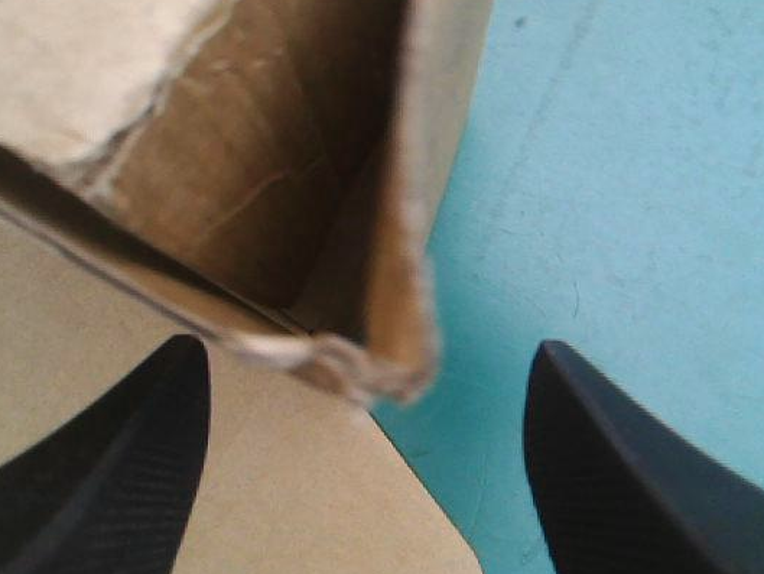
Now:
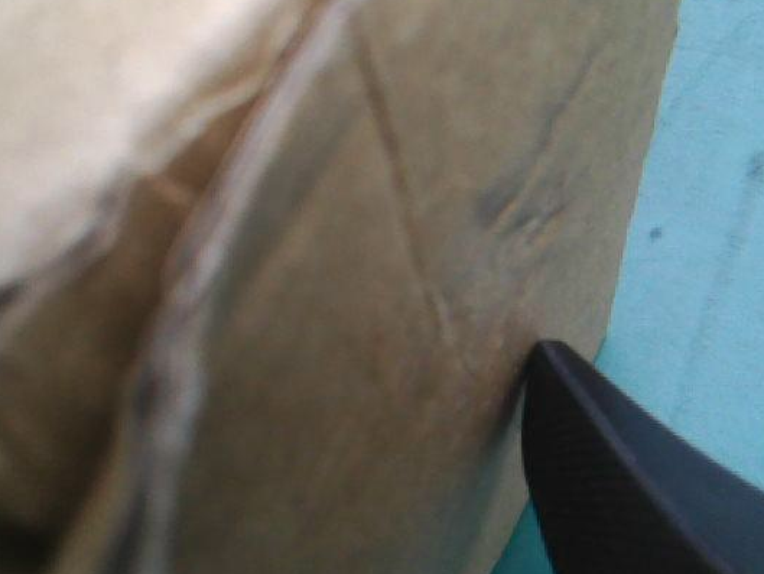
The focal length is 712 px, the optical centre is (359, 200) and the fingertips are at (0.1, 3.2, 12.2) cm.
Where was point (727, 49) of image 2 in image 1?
out of view
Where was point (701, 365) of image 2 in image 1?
[539, 131]
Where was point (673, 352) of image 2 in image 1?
[520, 120]
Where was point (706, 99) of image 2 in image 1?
out of view
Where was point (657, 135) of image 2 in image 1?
out of view
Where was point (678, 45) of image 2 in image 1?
out of view
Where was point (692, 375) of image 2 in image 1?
[531, 138]
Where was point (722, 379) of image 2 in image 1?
[553, 142]
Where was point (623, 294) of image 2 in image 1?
[487, 75]
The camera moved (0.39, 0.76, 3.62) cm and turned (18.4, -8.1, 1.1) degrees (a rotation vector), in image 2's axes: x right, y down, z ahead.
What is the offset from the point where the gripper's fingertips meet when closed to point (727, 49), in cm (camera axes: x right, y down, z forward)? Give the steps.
Match in image 1: out of view, so can't triangulate
Depth by eye ≈ 23.9 cm
Right of the camera ≈ 12.2 cm
Down from the camera ≈ -5.0 cm
From the fingertips = (right, down, depth) - fingertips = (12.2, -5.0, 23.9) - (0.1, 3.2, 12.2) = (12.1, -8.2, 11.7) cm
Would closing now pinch that exact spot? no
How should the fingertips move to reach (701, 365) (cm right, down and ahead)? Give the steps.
Match in image 1: (539, 131)
Lens distortion: too large to triangulate
Depth by eye ≈ 20.0 cm
Right of the camera = (x - centre x) * depth / focal length = (701 - 359) * 20.0 / 712 = 9.6 cm
Down from the camera = (y - centre y) * depth / focal length = (365 - 200) * 20.0 / 712 = 4.6 cm
From the fingertips = (right, down, depth) - fingertips = (9.6, 4.6, 20.0) - (0.1, 3.2, 12.2) = (9.5, 1.4, 7.8) cm
Would closing now pinch that exact spot? no
